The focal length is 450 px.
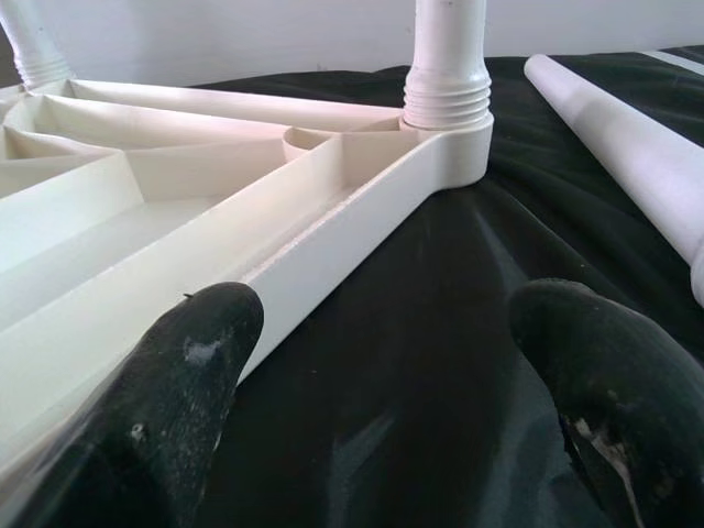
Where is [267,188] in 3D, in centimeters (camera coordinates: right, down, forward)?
(-3.9, -3.3, 20.9)

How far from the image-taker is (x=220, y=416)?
7.4cm

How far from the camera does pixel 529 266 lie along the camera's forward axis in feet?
0.648

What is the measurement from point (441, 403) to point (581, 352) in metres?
0.076

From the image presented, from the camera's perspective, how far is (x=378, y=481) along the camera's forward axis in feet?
0.407

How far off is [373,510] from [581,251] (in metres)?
0.149

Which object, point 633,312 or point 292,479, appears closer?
point 633,312

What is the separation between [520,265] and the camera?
19.9 cm

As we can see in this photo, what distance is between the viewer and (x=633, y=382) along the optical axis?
2.47 inches

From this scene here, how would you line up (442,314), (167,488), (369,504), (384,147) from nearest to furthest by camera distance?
(167,488) → (369,504) → (442,314) → (384,147)

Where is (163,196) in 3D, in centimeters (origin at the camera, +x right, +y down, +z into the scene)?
(-11.5, -3.8, 27.2)

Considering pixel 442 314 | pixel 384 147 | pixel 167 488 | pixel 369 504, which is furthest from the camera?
pixel 384 147

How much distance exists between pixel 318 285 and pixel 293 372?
0.033m

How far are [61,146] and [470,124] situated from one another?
25.3 centimetres

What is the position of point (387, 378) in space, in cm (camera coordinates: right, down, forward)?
(1.2, 4.1, 15.3)

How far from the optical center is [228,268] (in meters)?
0.195

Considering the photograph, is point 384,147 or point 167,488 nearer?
point 167,488

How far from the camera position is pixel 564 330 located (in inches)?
3.11

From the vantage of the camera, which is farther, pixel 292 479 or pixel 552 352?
pixel 292 479

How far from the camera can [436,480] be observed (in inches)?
4.81

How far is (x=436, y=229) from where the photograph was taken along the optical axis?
0.229m

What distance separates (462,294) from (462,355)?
3.7 centimetres

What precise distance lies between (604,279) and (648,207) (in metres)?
0.048
